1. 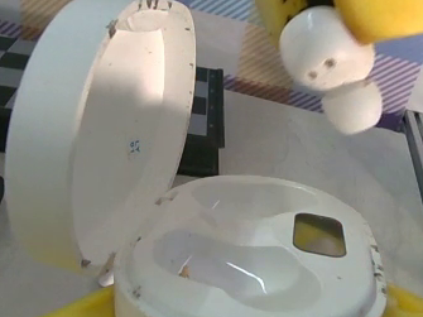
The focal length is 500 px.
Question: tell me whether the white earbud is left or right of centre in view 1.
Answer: right

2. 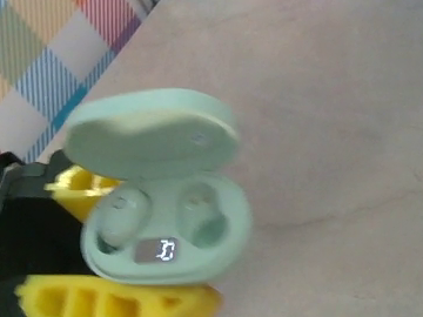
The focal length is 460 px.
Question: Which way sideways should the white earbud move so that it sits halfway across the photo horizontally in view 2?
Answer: right

